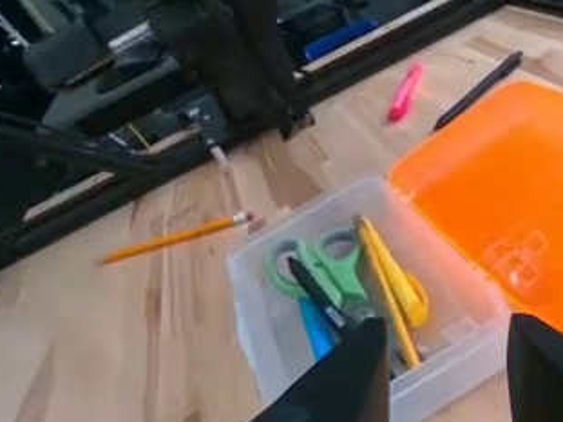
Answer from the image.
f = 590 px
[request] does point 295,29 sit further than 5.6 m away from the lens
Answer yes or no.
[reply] No
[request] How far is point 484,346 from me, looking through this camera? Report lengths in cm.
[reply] 26.1 cm, roughly.
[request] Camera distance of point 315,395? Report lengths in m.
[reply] 0.072 m or so.
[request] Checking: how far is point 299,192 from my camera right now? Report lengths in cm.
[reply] Point 299,192 sits about 56.5 cm away.
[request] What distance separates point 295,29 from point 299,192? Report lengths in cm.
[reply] They're about 309.6 cm apart.
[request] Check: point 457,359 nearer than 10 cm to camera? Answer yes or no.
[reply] No
